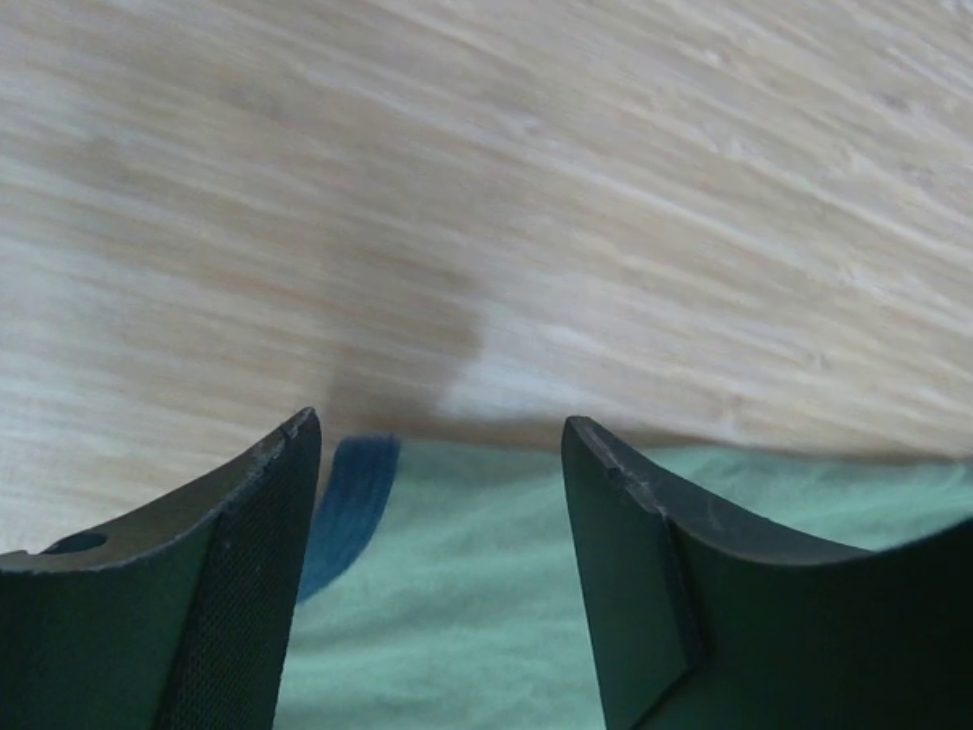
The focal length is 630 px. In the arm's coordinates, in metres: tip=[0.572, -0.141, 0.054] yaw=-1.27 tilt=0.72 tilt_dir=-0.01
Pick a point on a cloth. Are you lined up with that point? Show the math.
Cloth: pixel (438, 618)
Where the gripper would land if lowered vertically: (417, 390)
Error right in the picture: about 0.007 m
Error up in the picture: about -0.075 m
Picture right, in the arm's axes = (cos(yaw), sin(yaw)) = (cos(-1.27), sin(-1.27)) = (0.296, -0.955)
Picture up, in the arm's axes = (-sin(yaw), cos(yaw)) = (0.955, 0.296)
Move = error right * picture right + error up * picture up = 0.007 * (0.296, -0.955) + (-0.075) * (0.955, 0.296) = (-0.070, -0.029) m
Target = tip + move = (0.572, -0.141) + (-0.070, -0.029) = (0.502, -0.170) m
Distance to move = sqrt((-0.070)^2 + (-0.029)^2) = 0.076 m
Lined up (within 0.02 m)? 0.076 >= 0.02, so no
